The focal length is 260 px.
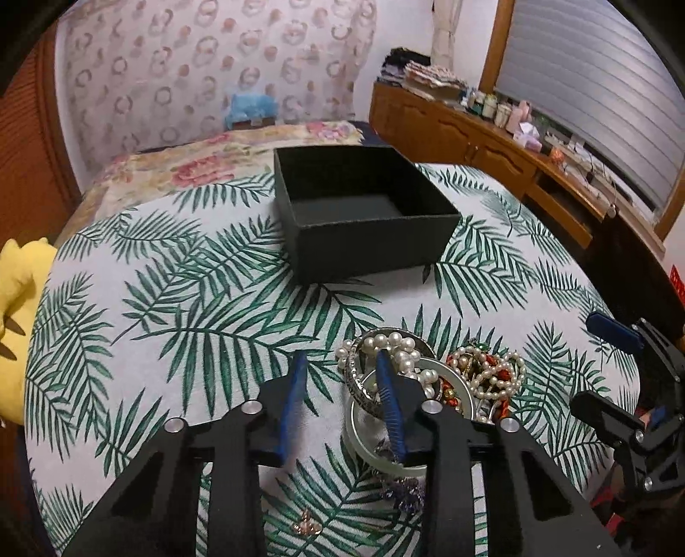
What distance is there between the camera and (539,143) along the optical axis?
2.997ft

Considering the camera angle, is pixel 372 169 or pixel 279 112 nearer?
pixel 372 169

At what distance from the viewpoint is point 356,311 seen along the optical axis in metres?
0.19

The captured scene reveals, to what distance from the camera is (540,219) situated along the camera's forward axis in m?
0.98

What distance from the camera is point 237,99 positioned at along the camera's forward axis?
4.627 feet

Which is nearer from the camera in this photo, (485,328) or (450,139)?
(485,328)

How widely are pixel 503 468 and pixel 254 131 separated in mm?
1428

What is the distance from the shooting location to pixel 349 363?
138 millimetres

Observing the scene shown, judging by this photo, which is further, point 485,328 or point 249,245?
point 249,245

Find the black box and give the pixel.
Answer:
[364, 214]

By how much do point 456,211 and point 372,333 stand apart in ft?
0.39

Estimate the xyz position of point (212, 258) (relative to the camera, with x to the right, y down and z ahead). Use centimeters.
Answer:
(-10.9, -2.8, 20.2)

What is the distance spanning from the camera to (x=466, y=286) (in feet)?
0.71

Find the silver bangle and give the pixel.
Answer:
(358, 386)

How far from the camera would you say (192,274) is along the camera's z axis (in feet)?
0.62

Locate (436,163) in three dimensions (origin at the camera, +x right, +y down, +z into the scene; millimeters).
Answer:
(595, -808, 1436)

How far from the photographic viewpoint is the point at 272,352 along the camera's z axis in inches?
6.35

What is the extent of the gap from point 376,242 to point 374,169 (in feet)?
0.42

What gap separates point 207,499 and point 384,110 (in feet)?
7.44
